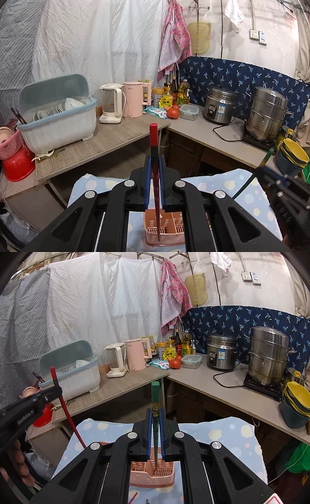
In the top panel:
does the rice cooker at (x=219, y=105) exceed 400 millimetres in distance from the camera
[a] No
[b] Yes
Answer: b
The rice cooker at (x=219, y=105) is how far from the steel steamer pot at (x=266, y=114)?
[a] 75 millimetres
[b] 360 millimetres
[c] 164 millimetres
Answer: b
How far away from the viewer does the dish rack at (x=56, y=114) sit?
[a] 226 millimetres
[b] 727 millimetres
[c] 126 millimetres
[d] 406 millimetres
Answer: d
